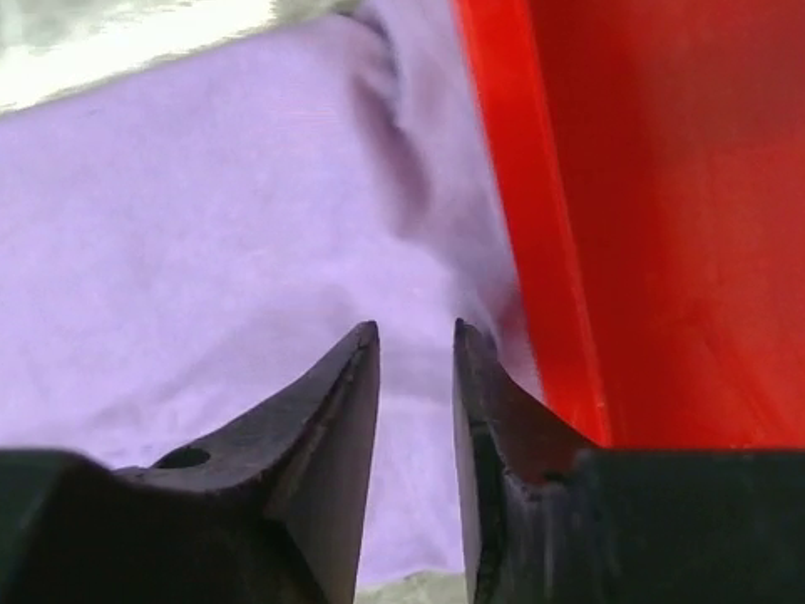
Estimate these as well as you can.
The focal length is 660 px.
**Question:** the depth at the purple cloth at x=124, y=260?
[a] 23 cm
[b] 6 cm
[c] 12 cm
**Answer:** [a] 23 cm

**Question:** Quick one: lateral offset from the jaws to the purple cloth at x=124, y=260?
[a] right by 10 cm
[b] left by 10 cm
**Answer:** [b] left by 10 cm

